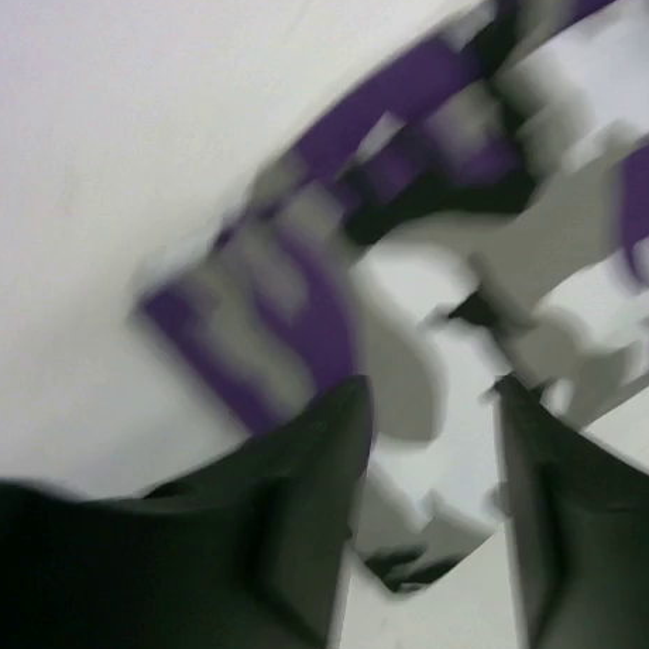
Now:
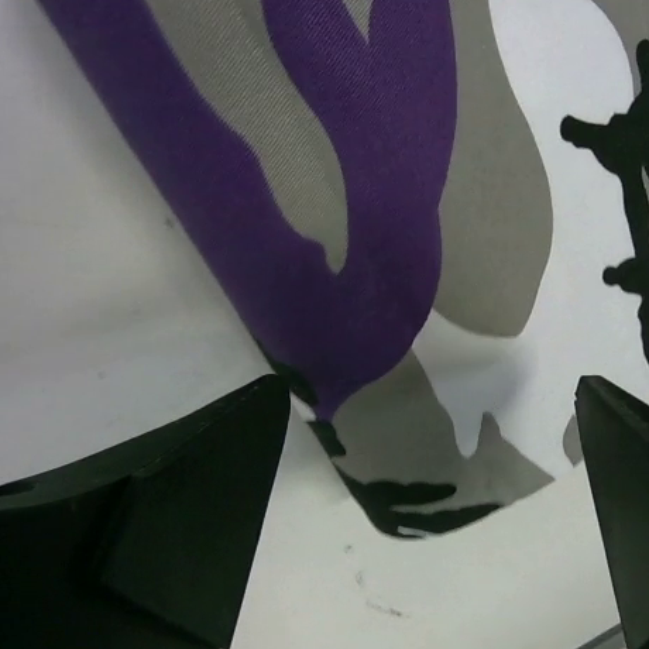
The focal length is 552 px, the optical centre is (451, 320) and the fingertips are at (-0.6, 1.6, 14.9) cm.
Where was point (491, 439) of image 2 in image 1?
[441, 508]
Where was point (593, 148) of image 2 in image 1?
[462, 315]
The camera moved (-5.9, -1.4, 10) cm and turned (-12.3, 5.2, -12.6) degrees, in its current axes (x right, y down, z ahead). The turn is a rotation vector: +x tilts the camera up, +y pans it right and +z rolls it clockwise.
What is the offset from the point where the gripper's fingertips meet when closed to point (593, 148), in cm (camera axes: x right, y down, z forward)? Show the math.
Match in image 1: (462, 315)
Lens distortion: small
With the camera's turn undone = (462, 315) rotated by (12.3, -5.2, 12.6) degrees = (426, 192)
Disparity in x = 426 - 593 = -167 px
Pixels from centre = 426 - 451 = -25 px
Depth = (focal length × move right - pixels from centre × move ahead) / disparity = (552 × (-5.9) - (-25) × 10) / (-167) = (-3256.8 - (-250)) / (-167) = -3006.8 / (-167) = 18.0 cm
Right of the camera = (x - centre x) × depth / focal length = (593 - 451) × 18.0 / 552 = 4.6 cm
Down from the camera = (y - centre y) × depth / focal length = (148 - 320) × 18.0 / 552 = -5.6 cm
Offset = (right, down, depth) - fingertips = (4.6, -5.6, 18.0) - (-0.6, 1.6, 14.9) = (5.2, -7.2, 3.1) cm
Would the fingertips close on that exact spot? no
